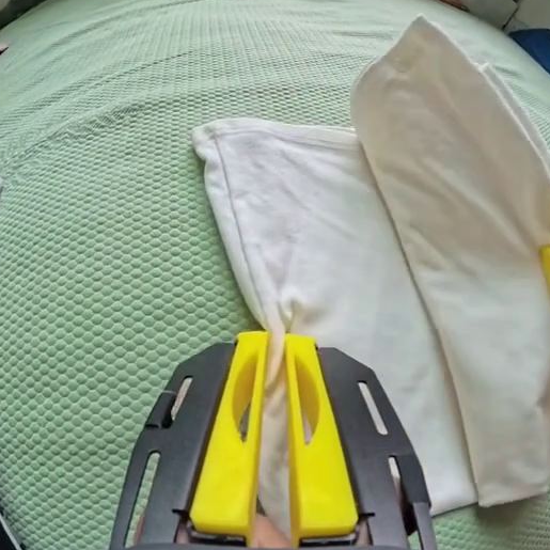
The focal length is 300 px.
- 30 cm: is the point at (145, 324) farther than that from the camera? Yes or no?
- No.
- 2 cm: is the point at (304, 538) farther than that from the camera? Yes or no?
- Yes.
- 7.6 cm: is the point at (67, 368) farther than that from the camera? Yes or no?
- Yes.
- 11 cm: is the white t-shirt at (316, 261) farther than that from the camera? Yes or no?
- Yes.
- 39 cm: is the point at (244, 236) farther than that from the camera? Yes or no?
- No.
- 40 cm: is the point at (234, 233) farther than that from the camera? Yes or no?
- No.
